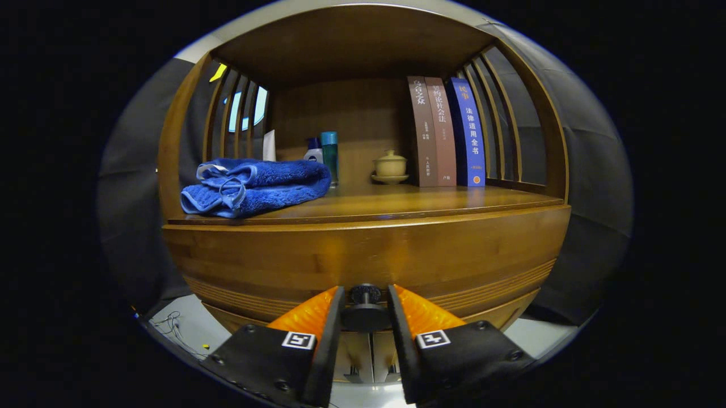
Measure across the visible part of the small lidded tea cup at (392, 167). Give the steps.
Real size ≈ 6.7 cm
Opposite edges: (374, 167), (406, 167)
Size in pixels = 406 - 374 = 32 px
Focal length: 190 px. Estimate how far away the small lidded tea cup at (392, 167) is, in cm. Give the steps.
Depth = focal length * real size / size in pixels = 190 * 6.7 / 32 = 39.8 cm
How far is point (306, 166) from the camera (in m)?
0.23
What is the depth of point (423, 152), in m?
0.30
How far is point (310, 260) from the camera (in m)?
0.12
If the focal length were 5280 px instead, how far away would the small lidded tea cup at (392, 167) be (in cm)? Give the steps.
Depth = focal length * real size / size in pixels = 5280 * 6.7 / 32 = 1105.5 cm
